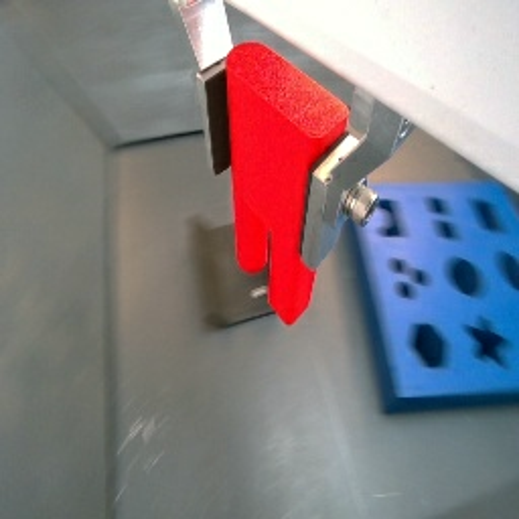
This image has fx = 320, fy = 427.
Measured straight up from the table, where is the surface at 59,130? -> 0.064 m
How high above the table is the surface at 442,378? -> 0.050 m
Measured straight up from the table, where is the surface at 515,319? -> 0.050 m
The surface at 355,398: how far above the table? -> 0.000 m
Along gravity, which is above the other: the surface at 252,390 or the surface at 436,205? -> the surface at 436,205
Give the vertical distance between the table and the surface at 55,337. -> 0.053 m
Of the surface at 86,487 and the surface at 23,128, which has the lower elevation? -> the surface at 86,487
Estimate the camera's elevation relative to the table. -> 0.375 m
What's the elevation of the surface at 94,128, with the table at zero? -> 0.025 m
